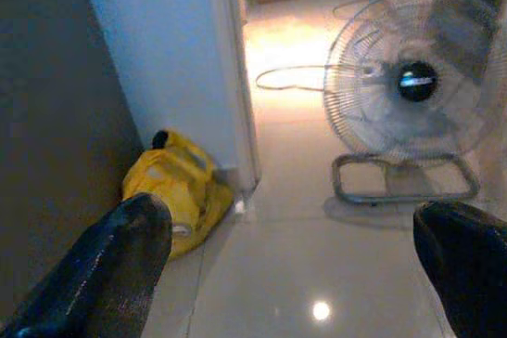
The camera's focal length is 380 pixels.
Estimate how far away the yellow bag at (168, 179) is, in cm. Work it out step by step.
Physical span ≈ 26.9 cm
Edge pixels: (145, 151), (210, 231)
Apparent span = √((210 - 145)² + (231 - 151)²) = 103 px
Distance = focal length · physical span / apparent span = 380 · 26.9 / 103 = 99.2 cm
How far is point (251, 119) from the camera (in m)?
1.078
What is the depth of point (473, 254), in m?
0.078
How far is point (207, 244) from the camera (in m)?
1.041
